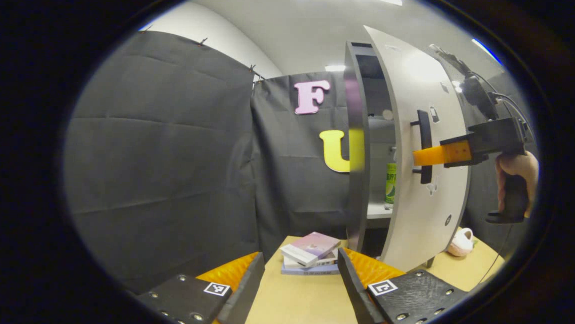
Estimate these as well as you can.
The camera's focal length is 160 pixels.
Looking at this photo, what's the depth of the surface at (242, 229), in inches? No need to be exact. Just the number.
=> 37
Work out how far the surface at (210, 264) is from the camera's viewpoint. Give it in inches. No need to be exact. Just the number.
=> 26
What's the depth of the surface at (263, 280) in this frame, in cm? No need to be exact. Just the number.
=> 46
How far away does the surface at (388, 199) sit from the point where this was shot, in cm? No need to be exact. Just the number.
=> 41
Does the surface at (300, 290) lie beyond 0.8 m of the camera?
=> no
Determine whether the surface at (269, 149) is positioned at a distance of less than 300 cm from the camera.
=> yes
